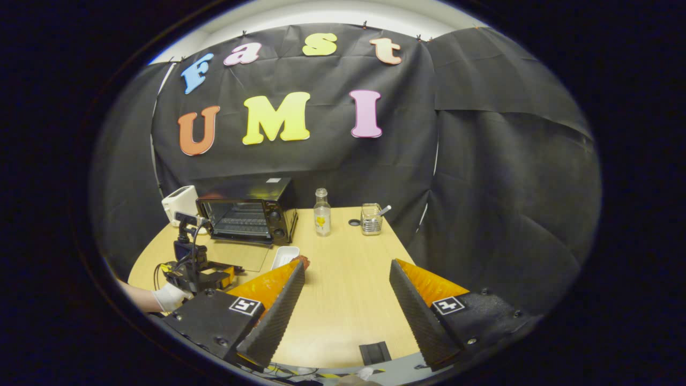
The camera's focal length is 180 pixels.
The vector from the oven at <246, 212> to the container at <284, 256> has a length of 309 mm.
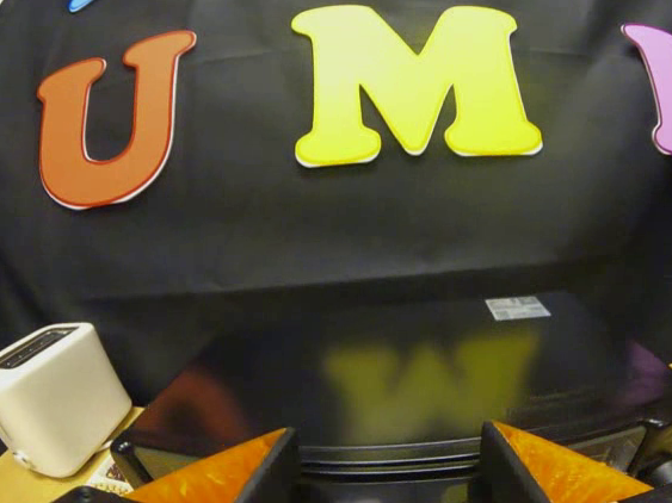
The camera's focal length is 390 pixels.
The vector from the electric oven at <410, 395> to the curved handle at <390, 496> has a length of 64 mm.
